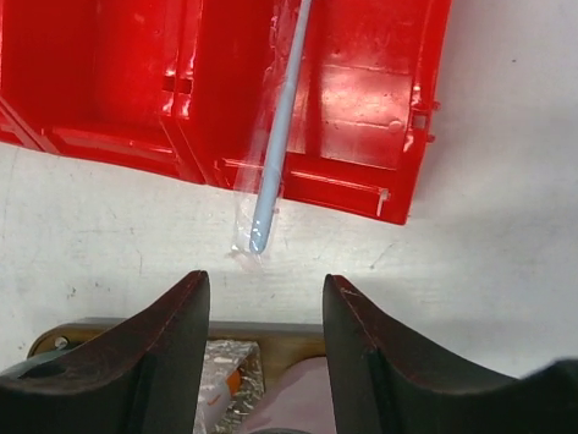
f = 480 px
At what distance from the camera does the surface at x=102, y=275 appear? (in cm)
36.3 cm

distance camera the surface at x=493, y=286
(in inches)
11.2 in

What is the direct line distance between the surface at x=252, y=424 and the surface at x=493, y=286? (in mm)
160 mm

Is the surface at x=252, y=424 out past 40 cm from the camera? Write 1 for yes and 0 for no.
0

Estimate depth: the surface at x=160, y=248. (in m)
0.344 m

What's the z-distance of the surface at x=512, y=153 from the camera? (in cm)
27.0 cm

